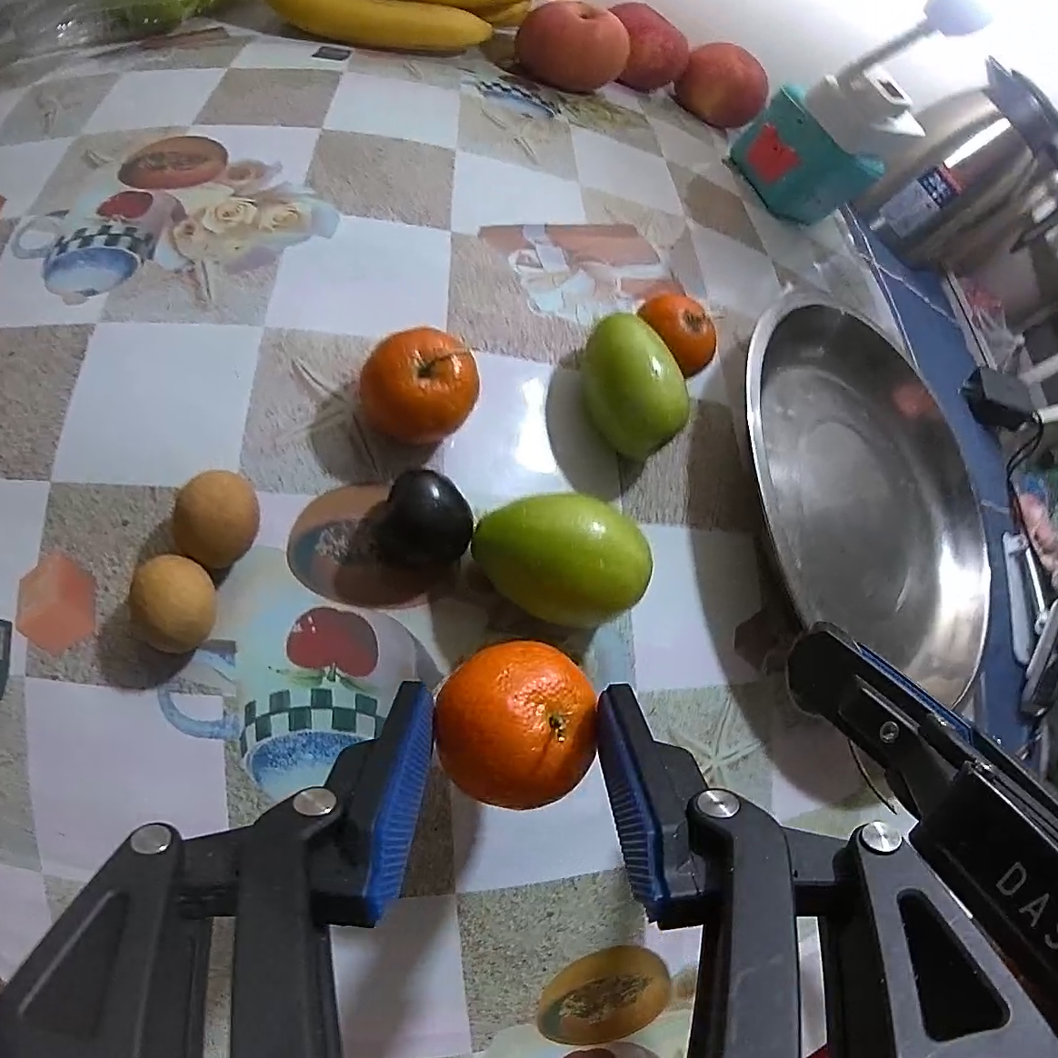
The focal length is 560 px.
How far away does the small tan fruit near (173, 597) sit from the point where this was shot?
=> 12.1 cm
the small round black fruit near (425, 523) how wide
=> 2.6 cm
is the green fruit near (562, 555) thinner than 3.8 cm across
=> no
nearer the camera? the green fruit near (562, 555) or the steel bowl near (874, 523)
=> the green fruit
